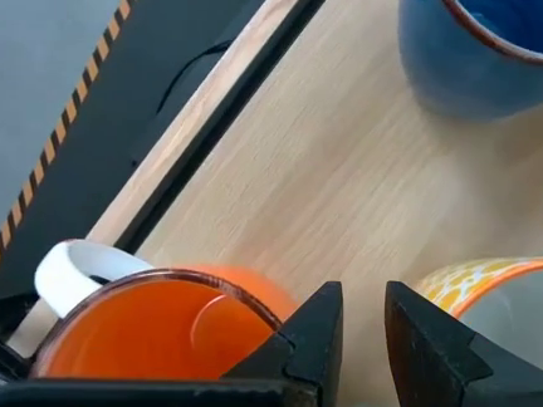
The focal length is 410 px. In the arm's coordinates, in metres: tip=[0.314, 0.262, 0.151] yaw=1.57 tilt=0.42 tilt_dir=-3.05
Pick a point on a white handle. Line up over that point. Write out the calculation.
White handle: at (78, 259)
Going straight down, the gripper lands at: (358, 280)
Error right in the picture ≈ -0.102 m
Error up in the picture ≈ 0.011 m
Picture right, in the arm's axes = (cos(yaw), sin(yaw)) = (cos(1.57), sin(1.57)) = (0.001, 1.000)
Picture up, in the arm's axes = (-sin(yaw), cos(yaw)) = (-1.000, 0.001)
Move = error right × picture right + error up × picture up = -0.102 × (0.001, 1.000) + 0.011 × (-1.000, 0.001) = (-0.011, -0.102) m
Goal = tip + move = (0.314, 0.262) + (-0.011, -0.102) = (0.303, 0.160) m
Length of the move = √((-0.011)² + (-0.102)²) = 0.103 m
Lined up to begin with (within 0.02 m)? 0.103 ≥ 0.02, so no
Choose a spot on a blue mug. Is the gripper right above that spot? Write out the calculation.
Blue mug: at (497, 54)
Going straight down, the gripper lands at: (358, 280)
Error right in the picture ≈ 0.041 m
Error up in the picture ≈ 0.074 m
Picture right, in the arm's axes = (cos(yaw), sin(yaw)) = (cos(1.57), sin(1.57)) = (0.001, 1.000)
Picture up, in the arm's axes = (-sin(yaw), cos(yaw)) = (-1.000, 0.001)
Move = error right × picture right + error up × picture up = 0.041 × (0.001, 1.000) + 0.074 × (-1.000, 0.001) = (-0.074, 0.041) m
Goal = tip + move = (0.314, 0.262) + (-0.074, 0.041) = (0.240, 0.303) m
Length of the move = √((-0.074)² + 0.041²) = 0.085 m
Lined up (within 0.02 m)? 0.085 ≥ 0.02, so no
